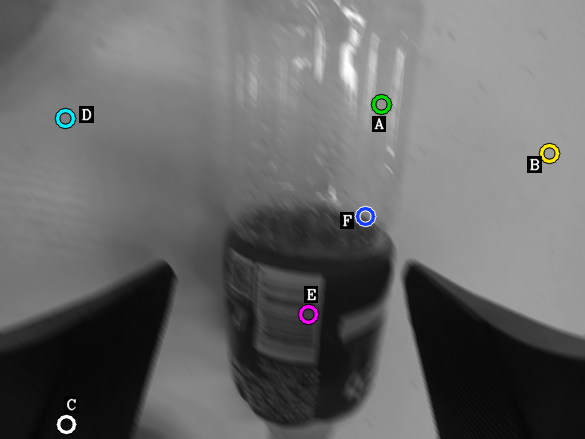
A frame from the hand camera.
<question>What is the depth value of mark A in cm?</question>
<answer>17.6</answer>
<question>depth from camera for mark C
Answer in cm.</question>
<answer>8.8</answer>
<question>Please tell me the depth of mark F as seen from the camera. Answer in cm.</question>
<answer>19.0</answer>
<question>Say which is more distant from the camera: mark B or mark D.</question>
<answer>mark B</answer>
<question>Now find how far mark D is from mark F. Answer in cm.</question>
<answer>13.3</answer>
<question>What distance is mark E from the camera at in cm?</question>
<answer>12.6</answer>
